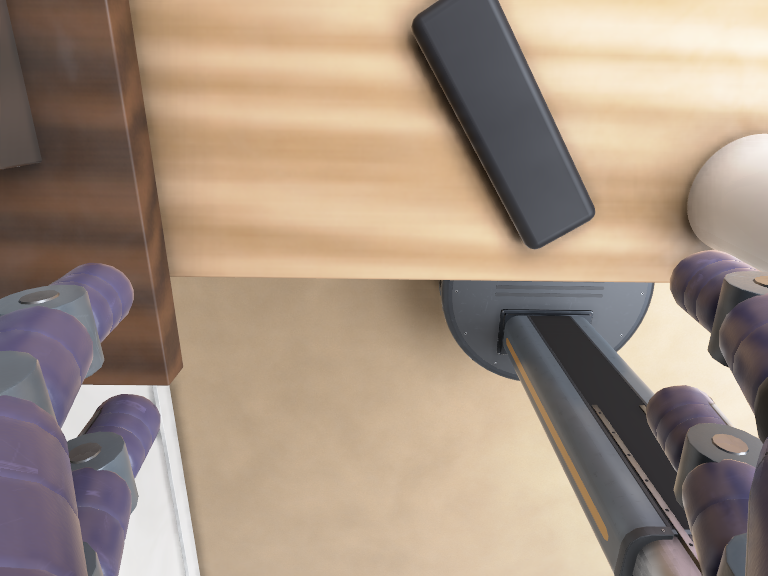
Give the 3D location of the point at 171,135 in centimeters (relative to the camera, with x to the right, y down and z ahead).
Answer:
(-15.0, -10.8, 34.8)

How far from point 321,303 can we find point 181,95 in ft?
4.413

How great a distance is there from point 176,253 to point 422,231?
0.189 metres

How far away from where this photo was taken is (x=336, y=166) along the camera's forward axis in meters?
0.356

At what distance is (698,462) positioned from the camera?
0.413 feet

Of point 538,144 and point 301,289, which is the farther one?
point 301,289

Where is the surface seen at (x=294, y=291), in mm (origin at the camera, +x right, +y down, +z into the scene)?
(-300, 12, 1654)

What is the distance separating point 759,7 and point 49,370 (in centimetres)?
42.9

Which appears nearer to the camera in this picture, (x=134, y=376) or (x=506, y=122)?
(x=506, y=122)

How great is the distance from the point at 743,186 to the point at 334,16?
0.280 meters

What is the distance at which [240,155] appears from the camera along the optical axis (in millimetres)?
353

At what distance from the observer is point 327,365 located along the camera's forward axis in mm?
1753

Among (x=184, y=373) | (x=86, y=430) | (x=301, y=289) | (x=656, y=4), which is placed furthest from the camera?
(x=184, y=373)

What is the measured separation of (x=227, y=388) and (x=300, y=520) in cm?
66.1

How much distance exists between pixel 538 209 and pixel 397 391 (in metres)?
1.507

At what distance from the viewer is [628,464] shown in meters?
0.810

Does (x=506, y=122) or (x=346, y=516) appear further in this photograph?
(x=346, y=516)

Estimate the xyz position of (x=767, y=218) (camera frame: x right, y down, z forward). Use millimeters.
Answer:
(219, -40, 283)

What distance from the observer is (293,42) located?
0.327 meters

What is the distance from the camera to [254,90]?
338 mm

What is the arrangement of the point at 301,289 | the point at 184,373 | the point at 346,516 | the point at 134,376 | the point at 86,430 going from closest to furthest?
1. the point at 86,430
2. the point at 134,376
3. the point at 301,289
4. the point at 184,373
5. the point at 346,516

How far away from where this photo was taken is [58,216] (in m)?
0.339

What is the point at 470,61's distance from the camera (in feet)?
1.033
